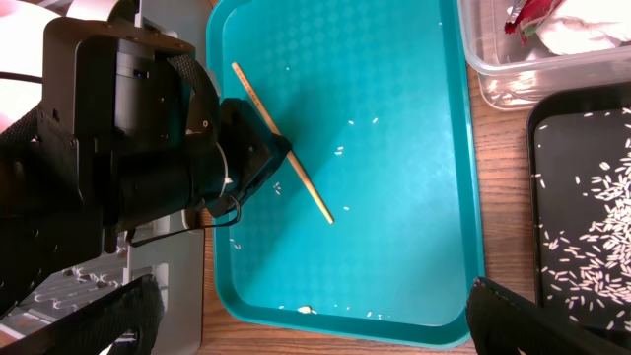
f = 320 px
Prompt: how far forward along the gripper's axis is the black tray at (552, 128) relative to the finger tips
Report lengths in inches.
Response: Around 7.1 inches to go.

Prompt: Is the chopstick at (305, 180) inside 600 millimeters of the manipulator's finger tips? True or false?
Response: True.

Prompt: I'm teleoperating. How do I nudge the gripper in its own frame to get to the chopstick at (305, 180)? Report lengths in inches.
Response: It's 0.4 inches to the left, 3.2 inches down and 9.9 inches forward in the gripper's frame.

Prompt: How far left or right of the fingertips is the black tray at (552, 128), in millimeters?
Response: Around 195 millimeters to the right.

